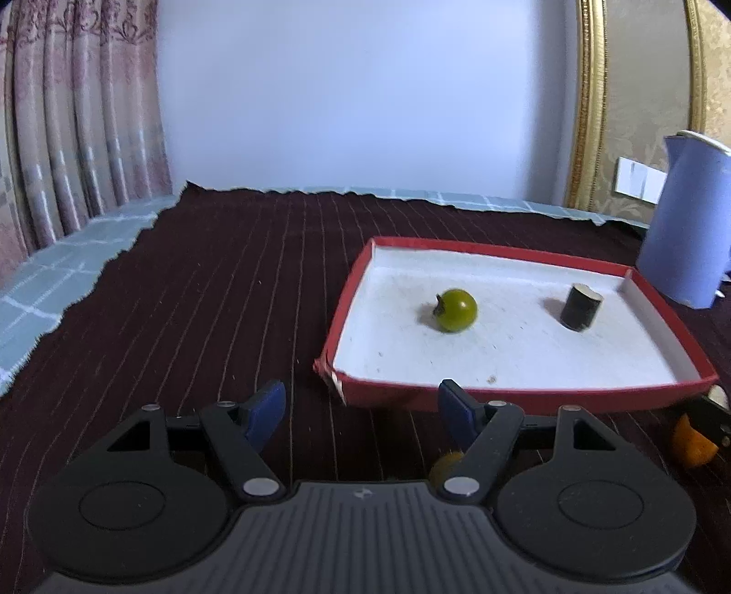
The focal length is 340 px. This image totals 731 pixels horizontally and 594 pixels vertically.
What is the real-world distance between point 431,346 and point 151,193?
3.808 feet

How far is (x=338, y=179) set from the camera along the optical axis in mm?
902

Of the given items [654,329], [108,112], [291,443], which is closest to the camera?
[291,443]

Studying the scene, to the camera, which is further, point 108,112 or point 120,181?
point 120,181

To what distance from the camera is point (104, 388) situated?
0.662 feet

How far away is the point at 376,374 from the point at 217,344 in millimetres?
127

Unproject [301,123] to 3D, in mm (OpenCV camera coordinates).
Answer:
(-167, -492, 831)

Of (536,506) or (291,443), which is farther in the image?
(291,443)

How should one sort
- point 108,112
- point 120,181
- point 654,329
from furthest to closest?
point 120,181 > point 108,112 > point 654,329

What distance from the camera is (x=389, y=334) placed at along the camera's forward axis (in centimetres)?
26.7

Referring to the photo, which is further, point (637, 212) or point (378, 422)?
point (637, 212)

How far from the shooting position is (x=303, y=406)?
20.7 cm

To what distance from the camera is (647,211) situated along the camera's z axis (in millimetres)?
623

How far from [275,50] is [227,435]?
0.988 m

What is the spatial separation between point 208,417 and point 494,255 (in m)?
0.314

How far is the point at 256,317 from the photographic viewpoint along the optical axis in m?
0.284

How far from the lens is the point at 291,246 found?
404 mm

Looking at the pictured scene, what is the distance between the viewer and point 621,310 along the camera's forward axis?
292 mm

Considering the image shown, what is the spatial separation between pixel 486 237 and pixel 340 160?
0.574 meters

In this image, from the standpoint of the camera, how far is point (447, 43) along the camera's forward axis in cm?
63.5

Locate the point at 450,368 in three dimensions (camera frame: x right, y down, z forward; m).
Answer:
(0.063, 0.046, 0.235)

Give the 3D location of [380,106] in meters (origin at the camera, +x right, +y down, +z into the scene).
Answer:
(0.045, -0.504, 0.767)

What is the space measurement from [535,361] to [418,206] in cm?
35.9
